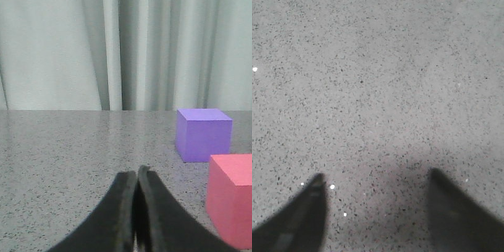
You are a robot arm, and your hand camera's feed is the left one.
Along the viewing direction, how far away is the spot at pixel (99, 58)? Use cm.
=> I'd estimate 64.7 centimetres.
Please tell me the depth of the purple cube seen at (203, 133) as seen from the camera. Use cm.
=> I'd estimate 39.5 centimetres.
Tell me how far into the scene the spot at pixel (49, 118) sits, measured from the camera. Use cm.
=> About 60.0 centimetres.
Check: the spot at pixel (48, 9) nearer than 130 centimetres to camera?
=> Yes
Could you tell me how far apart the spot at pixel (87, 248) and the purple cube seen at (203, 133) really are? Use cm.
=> Looks like 34.7 centimetres.
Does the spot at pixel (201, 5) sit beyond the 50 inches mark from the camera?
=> No
